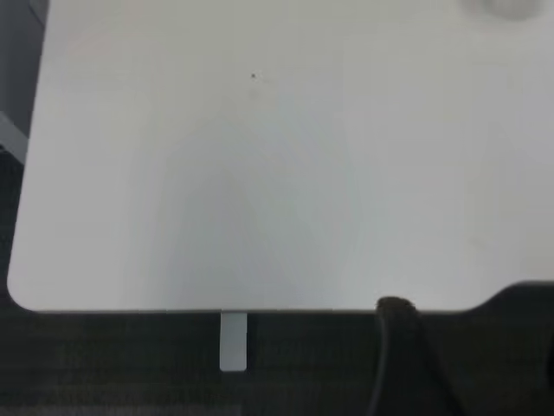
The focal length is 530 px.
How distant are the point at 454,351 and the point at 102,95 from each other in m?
1.136

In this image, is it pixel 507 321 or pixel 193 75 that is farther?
pixel 507 321

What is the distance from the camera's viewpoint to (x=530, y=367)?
1354 mm

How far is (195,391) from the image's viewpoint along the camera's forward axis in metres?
1.355

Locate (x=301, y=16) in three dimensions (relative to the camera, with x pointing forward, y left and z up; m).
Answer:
(0.578, -0.020, 0.214)

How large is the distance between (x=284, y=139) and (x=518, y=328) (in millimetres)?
1115

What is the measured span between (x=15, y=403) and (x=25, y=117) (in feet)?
3.163

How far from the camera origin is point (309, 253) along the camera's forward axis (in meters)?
0.491

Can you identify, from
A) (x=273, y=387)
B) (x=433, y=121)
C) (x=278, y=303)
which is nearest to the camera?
(x=278, y=303)

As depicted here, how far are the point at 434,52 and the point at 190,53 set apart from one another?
25.7 centimetres

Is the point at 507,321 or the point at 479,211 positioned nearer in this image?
the point at 479,211

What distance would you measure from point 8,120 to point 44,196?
19.5cm

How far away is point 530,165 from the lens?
512mm

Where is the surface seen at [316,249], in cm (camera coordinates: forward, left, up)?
(49.2, -3.1, -3.2)

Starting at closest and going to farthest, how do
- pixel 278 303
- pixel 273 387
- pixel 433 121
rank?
pixel 278 303
pixel 433 121
pixel 273 387

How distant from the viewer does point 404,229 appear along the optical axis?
1.627ft

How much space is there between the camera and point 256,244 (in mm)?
496

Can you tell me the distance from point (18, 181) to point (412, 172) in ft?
4.547

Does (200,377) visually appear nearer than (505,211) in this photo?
No

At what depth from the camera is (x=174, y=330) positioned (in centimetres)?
140.8

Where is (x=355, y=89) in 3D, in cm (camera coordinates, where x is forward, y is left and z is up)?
(54.7, -7.4, 12.8)

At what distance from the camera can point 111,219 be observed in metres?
0.509

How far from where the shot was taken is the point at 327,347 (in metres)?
1.381
